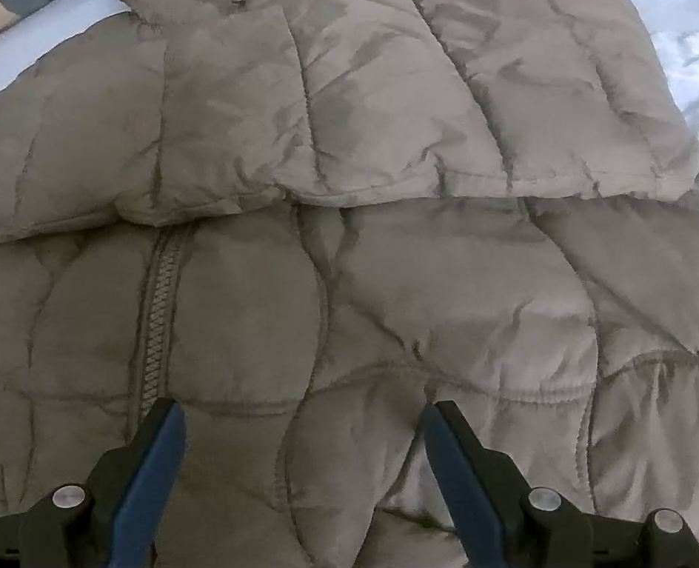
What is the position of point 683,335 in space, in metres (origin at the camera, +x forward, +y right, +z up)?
(0.132, 0.122, -0.018)

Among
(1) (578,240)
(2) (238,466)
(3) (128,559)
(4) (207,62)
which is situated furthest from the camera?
(4) (207,62)

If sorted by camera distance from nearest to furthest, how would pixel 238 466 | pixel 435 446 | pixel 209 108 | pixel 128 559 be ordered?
pixel 128 559
pixel 435 446
pixel 238 466
pixel 209 108

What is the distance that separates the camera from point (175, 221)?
0.581 ft

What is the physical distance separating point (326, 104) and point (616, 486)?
0.580ft

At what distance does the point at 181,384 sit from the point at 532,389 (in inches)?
4.55

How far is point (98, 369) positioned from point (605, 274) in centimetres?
19.2

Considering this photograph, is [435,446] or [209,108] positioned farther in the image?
[209,108]

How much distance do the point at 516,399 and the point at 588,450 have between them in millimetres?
30

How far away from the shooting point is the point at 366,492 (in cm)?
12.5

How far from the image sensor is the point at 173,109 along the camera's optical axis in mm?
192

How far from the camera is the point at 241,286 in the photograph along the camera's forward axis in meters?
0.160

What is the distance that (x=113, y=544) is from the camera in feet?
0.192

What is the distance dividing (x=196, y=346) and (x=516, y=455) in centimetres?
11.1

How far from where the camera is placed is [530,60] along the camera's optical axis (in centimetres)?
18.2

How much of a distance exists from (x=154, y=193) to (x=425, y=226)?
11.0 centimetres

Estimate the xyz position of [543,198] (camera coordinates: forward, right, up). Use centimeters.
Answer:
(17.2, 7.9, 3.5)

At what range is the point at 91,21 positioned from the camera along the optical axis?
37.8 centimetres

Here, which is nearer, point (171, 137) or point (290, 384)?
point (290, 384)

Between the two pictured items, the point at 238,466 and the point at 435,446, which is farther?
the point at 238,466

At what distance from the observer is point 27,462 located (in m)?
0.134

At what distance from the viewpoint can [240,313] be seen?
154 millimetres

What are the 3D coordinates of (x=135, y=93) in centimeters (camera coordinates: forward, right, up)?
(19.9, -10.7, 9.8)
